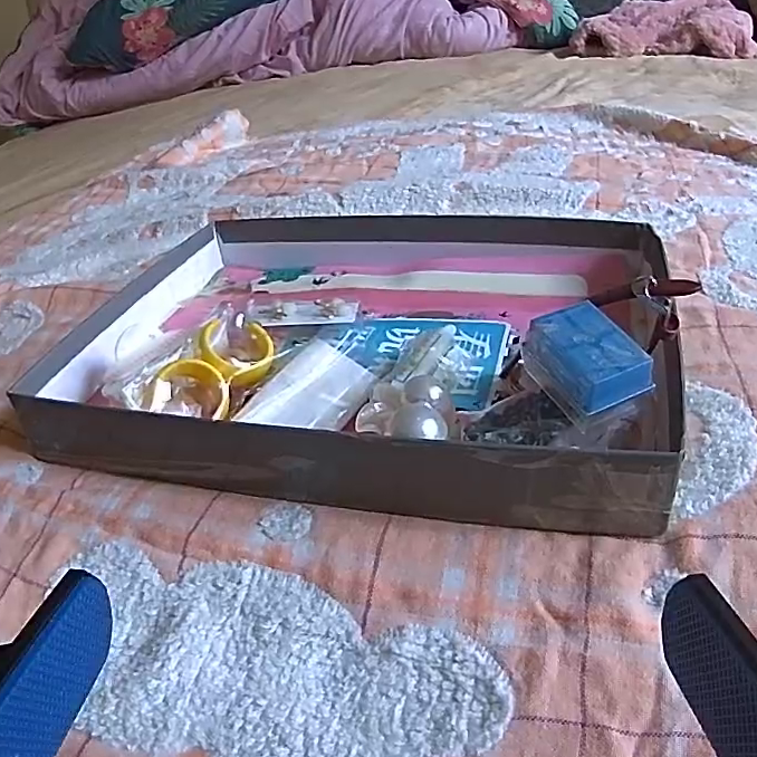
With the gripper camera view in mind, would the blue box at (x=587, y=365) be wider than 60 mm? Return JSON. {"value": false}
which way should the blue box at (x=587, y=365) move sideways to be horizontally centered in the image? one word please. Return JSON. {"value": "left"}
